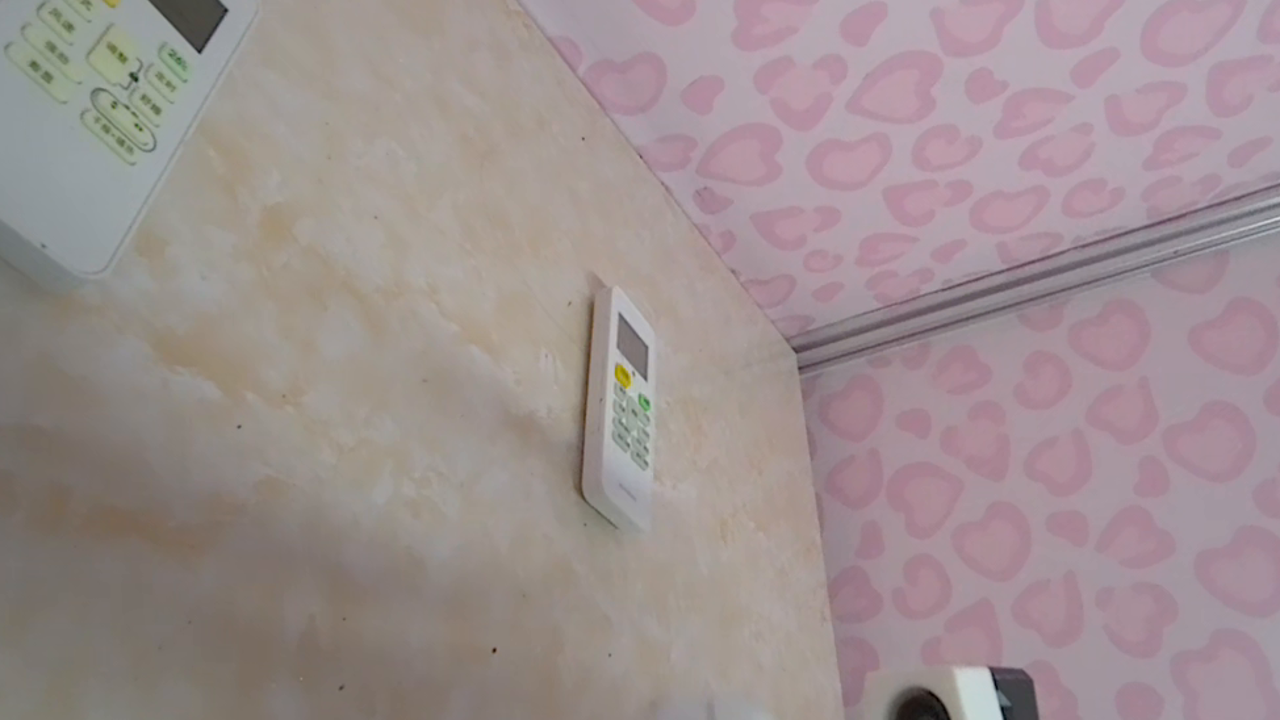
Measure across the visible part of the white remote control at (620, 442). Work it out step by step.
True size: about 13.1 cm
Edges: (615, 523), (630, 301)
Apparent size = sqrt((630 - 615)^2 + (523 - 301)^2) = 223 px
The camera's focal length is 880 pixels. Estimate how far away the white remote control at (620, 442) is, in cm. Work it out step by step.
Distance = focal length * true size / apparent size = 880 * 13.1 / 223 = 51.7 cm
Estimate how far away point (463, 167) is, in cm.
43.1
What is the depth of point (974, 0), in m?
0.61
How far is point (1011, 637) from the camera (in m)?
0.81
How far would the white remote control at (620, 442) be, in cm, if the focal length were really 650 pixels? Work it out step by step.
Distance = focal length * true size / apparent size = 650 * 13.1 / 223 = 38.2 cm
